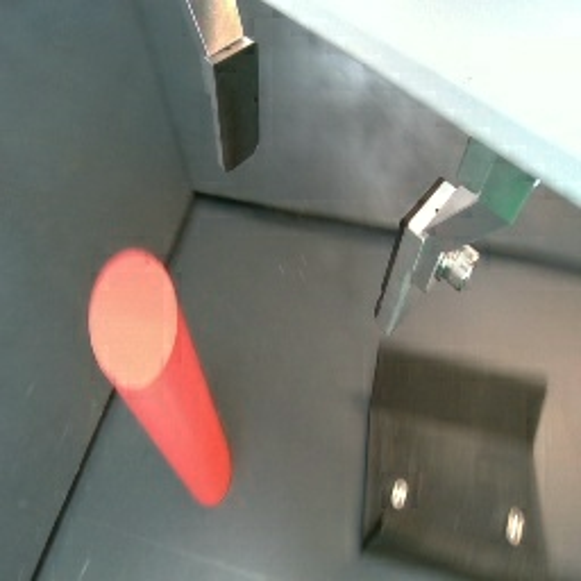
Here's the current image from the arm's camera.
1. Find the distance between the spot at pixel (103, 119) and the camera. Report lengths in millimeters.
about 327 mm
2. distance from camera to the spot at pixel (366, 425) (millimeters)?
about 278 mm
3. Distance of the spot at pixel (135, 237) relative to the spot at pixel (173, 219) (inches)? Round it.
about 2 in
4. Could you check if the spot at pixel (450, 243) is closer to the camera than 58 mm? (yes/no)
no
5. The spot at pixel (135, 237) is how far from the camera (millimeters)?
about 329 mm
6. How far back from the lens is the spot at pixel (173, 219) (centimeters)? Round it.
about 36 cm
